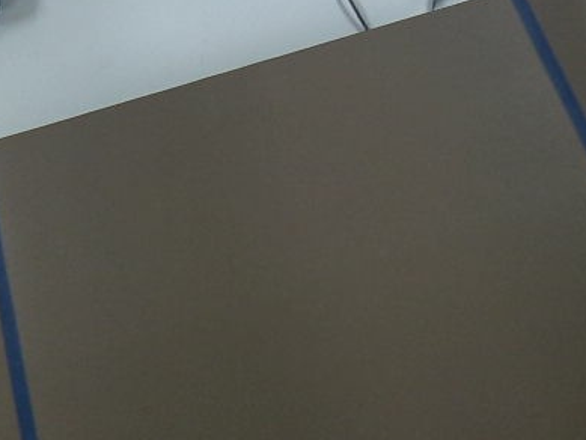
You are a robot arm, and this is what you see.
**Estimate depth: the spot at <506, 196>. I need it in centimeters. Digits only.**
45.5

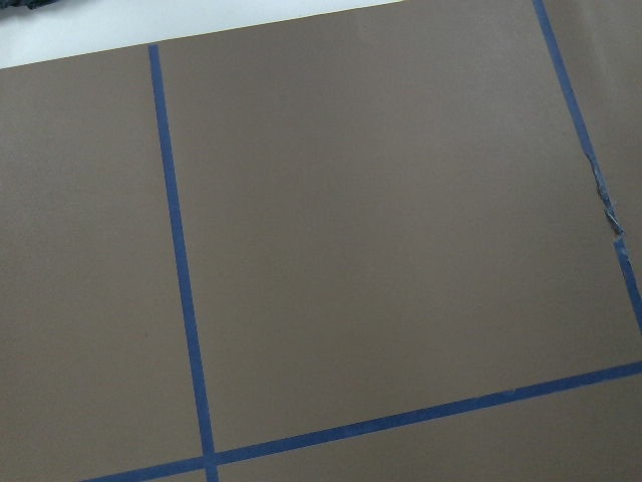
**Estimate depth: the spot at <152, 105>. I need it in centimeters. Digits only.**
45.8

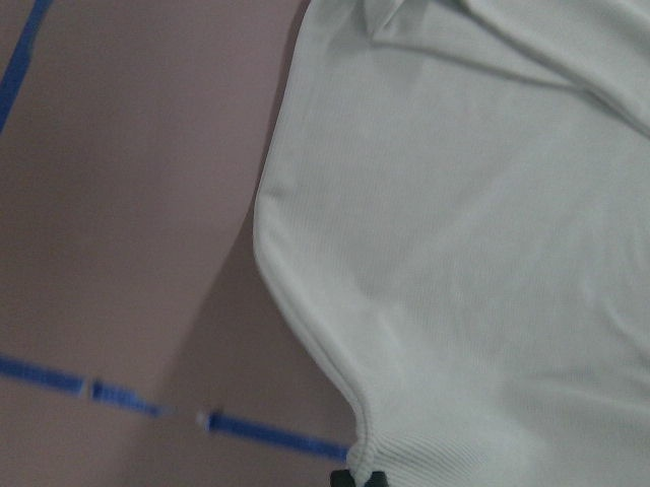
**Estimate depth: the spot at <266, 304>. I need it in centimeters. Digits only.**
29.8

